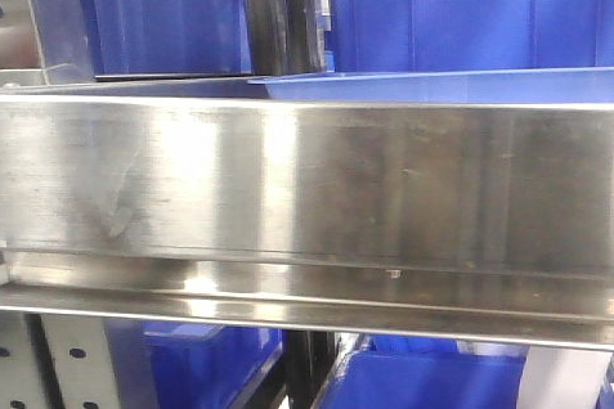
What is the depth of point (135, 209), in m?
0.28
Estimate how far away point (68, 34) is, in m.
0.42
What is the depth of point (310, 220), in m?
0.27
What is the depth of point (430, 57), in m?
0.74
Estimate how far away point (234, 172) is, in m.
0.26
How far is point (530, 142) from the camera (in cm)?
24.5
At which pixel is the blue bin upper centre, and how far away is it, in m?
(389, 7), 0.728 m
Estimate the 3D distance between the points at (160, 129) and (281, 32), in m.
0.80
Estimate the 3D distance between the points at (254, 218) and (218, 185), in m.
0.02
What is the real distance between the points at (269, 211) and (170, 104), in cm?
6.0
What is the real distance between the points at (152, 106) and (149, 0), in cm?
64.0
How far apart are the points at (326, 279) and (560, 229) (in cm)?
11.5
